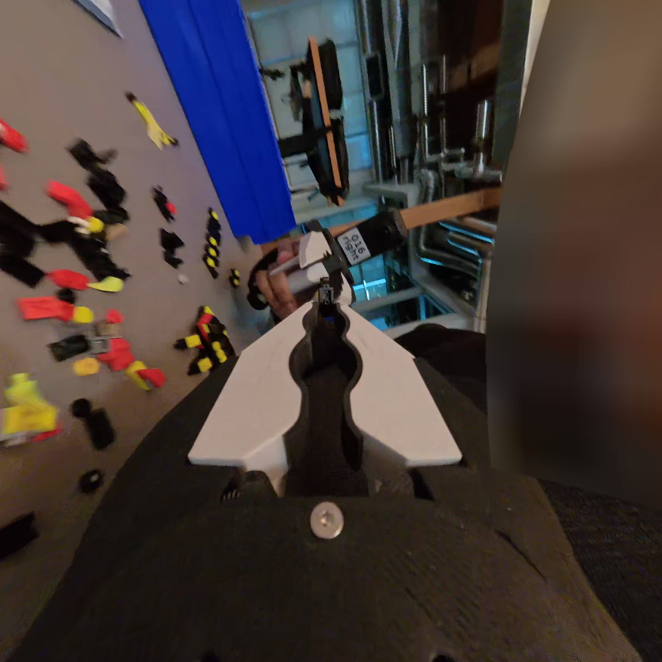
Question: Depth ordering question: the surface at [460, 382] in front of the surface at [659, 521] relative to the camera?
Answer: no

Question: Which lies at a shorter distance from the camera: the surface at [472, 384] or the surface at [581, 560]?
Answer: The closer one is the surface at [581, 560].

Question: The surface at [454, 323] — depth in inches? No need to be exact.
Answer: About 131 inches.

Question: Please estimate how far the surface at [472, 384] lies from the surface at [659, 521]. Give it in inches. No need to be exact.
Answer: ~6 inches

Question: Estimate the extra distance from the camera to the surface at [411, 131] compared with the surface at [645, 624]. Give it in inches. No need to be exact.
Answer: About 175 inches further away.

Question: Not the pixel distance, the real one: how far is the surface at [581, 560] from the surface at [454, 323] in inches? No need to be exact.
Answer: Approximately 135 inches.

